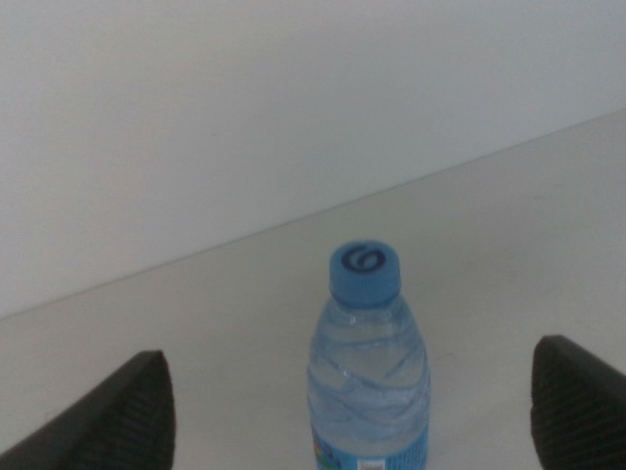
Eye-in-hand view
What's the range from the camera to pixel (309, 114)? 50.7 cm
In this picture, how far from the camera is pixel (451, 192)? 59.9 cm
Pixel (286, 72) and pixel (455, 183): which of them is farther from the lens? Pixel (455, 183)
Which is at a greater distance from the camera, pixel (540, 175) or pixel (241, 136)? Pixel (540, 175)
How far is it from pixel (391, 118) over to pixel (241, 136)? 14.6 cm
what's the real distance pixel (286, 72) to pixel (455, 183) 23.2 cm
